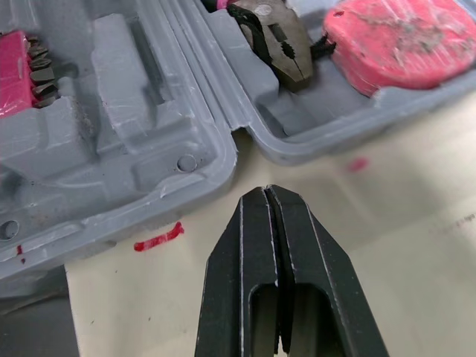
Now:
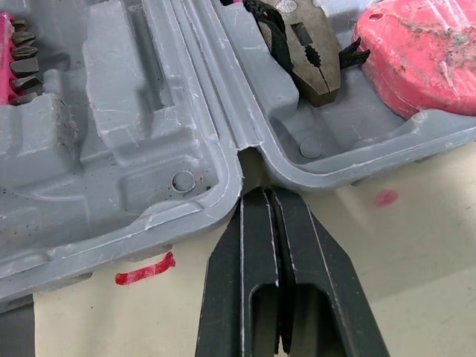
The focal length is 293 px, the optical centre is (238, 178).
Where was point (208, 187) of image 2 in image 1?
[209, 162]
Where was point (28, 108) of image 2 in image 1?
[50, 110]
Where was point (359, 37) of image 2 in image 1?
[326, 32]
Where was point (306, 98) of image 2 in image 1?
[285, 85]
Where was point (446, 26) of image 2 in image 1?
[396, 18]
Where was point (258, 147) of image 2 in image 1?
[247, 127]
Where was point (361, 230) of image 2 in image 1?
[339, 192]
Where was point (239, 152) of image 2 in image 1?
[232, 131]
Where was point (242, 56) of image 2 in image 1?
[228, 54]
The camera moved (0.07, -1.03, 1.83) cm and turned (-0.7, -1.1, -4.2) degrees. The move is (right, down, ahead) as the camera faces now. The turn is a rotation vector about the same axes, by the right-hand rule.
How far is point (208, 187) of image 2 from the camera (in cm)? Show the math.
Same point in image 1: (209, 162)
Lens distortion: small
Corrected for the turn = (209, 162) rotated by (0.7, 1.1, 4.2) degrees = (216, 157)
Disparity in y = 157 - 187 = -30 px
Pixels from centre = 157 - 178 = -21 px
Depth = (focal length × move down - pixels from centre × move ahead) / disparity = (293 × (-1.03) - (-21) × 1.83) / (-30) = (-301.79 - (-38.43)) / (-30) = -263.36 / (-30) = 8.8 cm
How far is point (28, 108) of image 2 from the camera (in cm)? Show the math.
Same point in image 1: (50, 110)
Lens distortion: small
Corrected for the turn = (50, 110) rotated by (0.7, 1.1, 4.2) degrees = (63, 94)
Disparity in x = 63 - 28 = 35 px
Pixels from centre = 63 - 238 = -175 px
Depth = (focal length × move right - pixels from centre × move ahead) / disparity = (293 × 0.07 - (-175) × 1.83) / 35 = (20.51 - (-320.25)) / 35 = 340.76 / 35 = 9.7 cm
